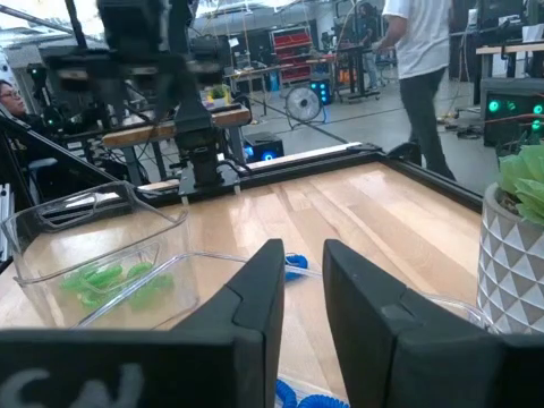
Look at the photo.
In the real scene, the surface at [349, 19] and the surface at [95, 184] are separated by 432cm, point to point.
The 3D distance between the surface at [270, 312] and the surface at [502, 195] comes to 27cm.
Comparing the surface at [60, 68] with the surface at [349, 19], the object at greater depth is the surface at [349, 19].
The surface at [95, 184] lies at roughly 79cm from the camera.
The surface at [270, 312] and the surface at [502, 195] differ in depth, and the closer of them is the surface at [270, 312].
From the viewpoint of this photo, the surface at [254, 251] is 53cm away.
